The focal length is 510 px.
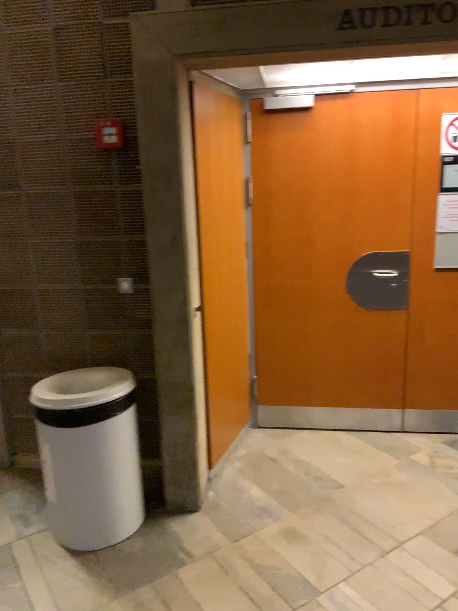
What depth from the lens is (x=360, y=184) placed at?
2.95 meters

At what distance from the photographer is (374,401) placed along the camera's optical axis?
10.7 feet

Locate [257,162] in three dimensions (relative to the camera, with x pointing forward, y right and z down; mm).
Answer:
(2996, 174, -801)

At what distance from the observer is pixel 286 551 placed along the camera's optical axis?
87.8 inches

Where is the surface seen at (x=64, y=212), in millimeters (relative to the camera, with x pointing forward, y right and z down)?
(2641, -847, -447)

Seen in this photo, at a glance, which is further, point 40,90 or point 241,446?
point 241,446

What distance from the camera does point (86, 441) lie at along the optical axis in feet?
7.15

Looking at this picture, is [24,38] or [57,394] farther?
[24,38]

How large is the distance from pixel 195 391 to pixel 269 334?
0.84m

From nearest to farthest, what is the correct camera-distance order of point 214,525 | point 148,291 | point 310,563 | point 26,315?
point 310,563 < point 214,525 < point 148,291 < point 26,315

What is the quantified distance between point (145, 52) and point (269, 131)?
1030mm

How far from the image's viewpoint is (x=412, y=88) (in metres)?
2.80

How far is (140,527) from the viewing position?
2.40 metres

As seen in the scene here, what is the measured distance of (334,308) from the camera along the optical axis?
315 centimetres

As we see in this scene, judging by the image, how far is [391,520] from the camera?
242cm

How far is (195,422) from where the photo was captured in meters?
2.57

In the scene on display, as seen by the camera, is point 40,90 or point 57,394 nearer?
point 57,394

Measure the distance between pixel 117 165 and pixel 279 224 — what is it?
103 cm

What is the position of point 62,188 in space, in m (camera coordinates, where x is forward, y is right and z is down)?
(2.61, -0.85, -0.56)

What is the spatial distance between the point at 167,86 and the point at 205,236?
30.8 inches

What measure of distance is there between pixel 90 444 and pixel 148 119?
4.84 feet

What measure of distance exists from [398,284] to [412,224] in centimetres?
36

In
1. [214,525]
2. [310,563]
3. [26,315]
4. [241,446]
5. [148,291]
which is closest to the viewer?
[310,563]
